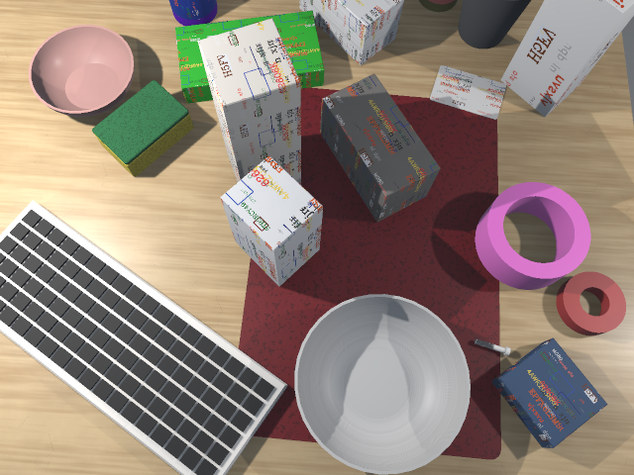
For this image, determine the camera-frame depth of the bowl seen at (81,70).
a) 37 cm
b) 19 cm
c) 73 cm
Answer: c)
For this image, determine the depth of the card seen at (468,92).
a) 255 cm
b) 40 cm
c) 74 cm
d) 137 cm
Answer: c)
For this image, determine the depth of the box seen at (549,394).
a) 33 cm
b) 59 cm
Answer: b)
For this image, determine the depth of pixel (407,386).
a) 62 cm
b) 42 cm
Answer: a)
